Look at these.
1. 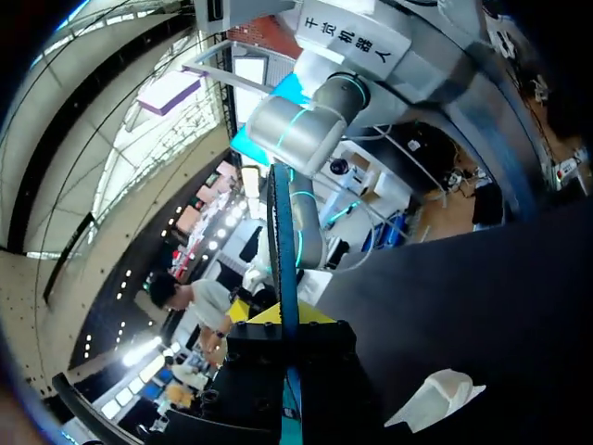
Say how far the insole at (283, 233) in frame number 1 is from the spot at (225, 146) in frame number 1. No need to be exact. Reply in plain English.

It's about 23 feet.

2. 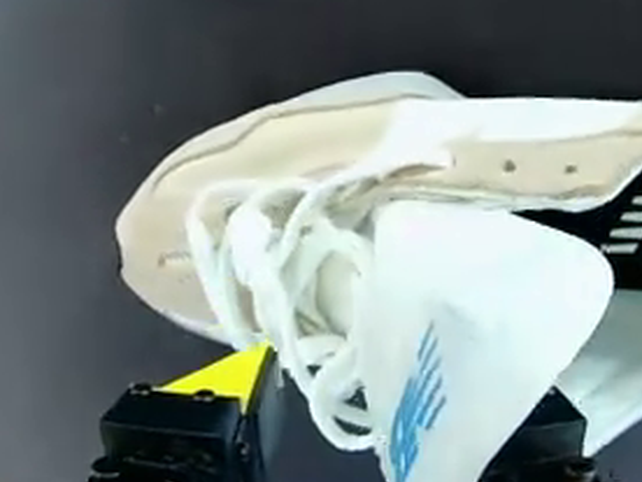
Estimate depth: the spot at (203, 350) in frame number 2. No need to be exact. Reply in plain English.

Depth: 1 foot.

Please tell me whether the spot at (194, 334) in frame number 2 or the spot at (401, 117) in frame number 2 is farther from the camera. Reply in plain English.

The spot at (194, 334) in frame number 2 is farther.

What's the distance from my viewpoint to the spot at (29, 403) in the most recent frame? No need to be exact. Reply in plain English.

The depth is 1 foot.

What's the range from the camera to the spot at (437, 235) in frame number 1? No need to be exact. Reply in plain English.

About 4 feet.

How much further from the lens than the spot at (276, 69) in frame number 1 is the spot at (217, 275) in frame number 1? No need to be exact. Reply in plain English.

The spot at (217, 275) in frame number 1 is 13 feet farther back.

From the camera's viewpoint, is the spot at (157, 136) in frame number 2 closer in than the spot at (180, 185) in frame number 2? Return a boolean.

False

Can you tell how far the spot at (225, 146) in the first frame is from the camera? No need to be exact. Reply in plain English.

Roughly 20 feet.

